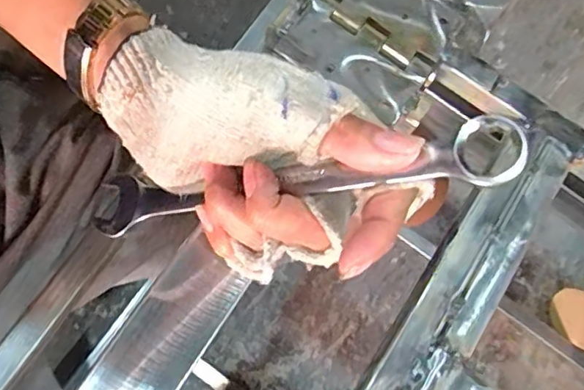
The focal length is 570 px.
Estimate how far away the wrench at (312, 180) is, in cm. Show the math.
Edge pixels: (97, 210), (529, 149)
Physical size across the view ≈ 19.4 cm
Apparent size = √((529 - 97)² + (210 - 149)²) = 436 px
Depth = focal length · physical size / apparent size = 570 · 19.4 / 436 = 25.4 cm
